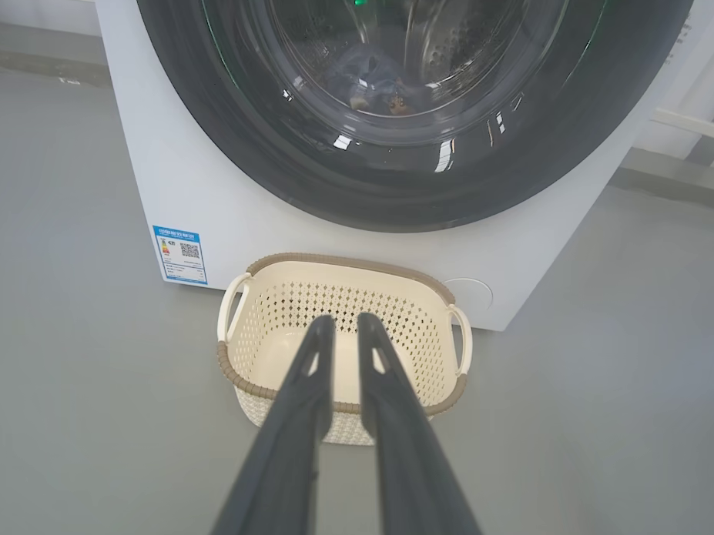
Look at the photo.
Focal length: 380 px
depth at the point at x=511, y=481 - 0.472 m
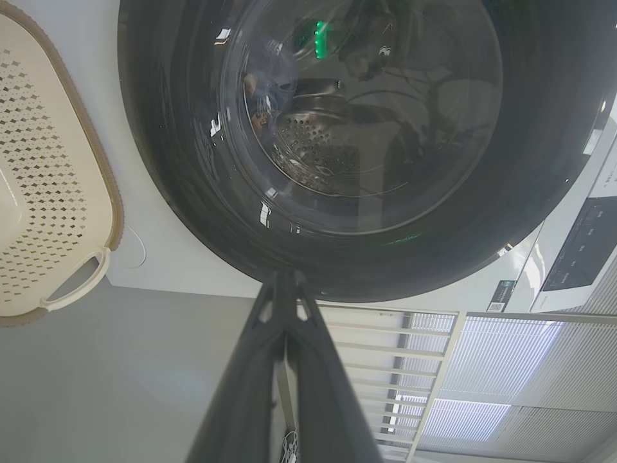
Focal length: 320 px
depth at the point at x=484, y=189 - 0.338 m
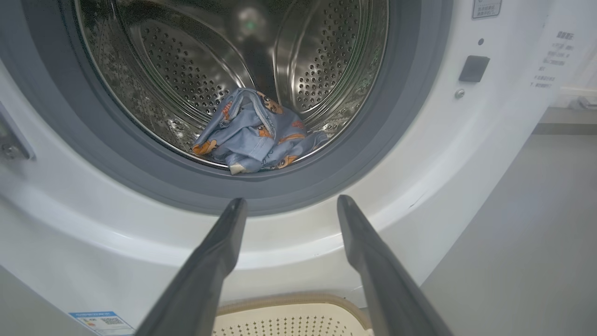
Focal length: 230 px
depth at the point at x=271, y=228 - 0.268 m
